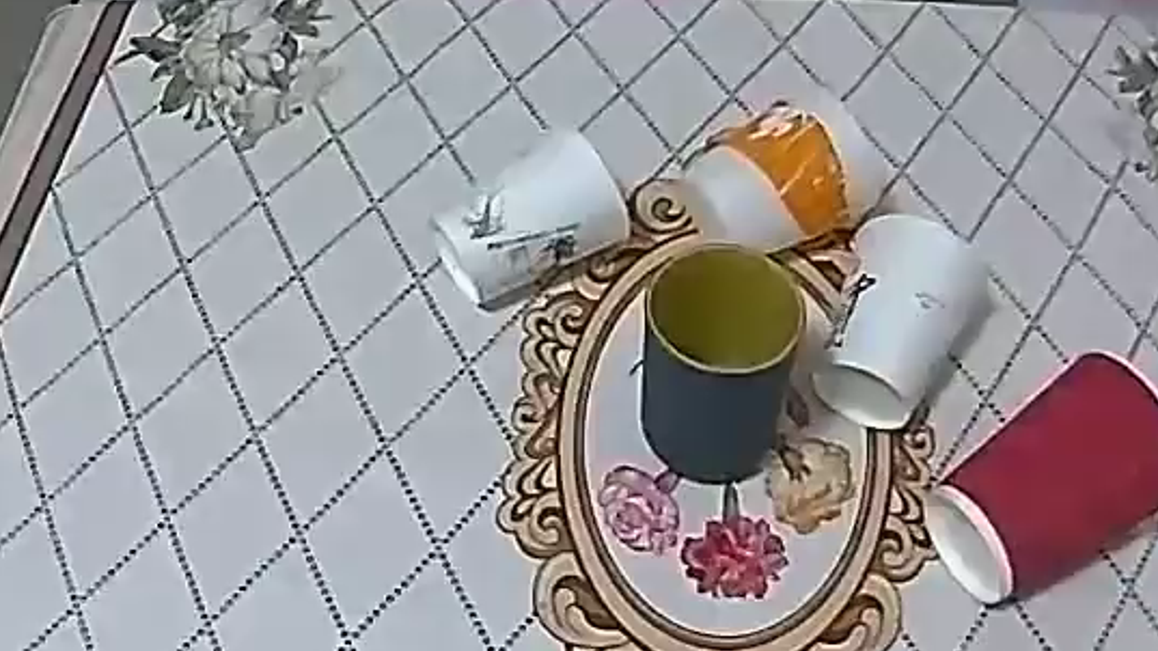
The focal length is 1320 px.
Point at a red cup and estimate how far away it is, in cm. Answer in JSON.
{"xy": [1079, 464], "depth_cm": 53.6}
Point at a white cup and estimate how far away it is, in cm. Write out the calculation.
Position in the image: (924, 287)
Edges: (870, 427), (938, 225)
Apparent size = sqrt((938 - 870)^2 + (427 - 225)^2) = 213 px
True size: about 10.6 cm
Distance from the camera = focal length * true size / apparent size = 1320 * 10.6 / 213 = 65.7 cm
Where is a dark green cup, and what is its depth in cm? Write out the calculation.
Position in the image: (721, 317)
Edges: (642, 361), (789, 368)
Apparent size = sqrt((789 - 642)^2 + (368 - 361)^2) = 147 px
True size: about 6.3 cm
Distance from the camera = focal length * true size / apparent size = 1320 * 6.3 / 147 = 56.6 cm
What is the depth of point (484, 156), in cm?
77.7
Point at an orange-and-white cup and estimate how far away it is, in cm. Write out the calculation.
Position in the image: (779, 182)
Edges: (757, 115), (814, 240)
Apparent size = sqrt((814 - 757)^2 + (240 - 115)^2) = 137 px
True size: about 7.2 cm
Distance from the camera = focal length * true size / apparent size = 1320 * 7.2 / 137 = 69.4 cm
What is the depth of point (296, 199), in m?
0.766
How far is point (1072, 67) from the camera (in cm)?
78.8
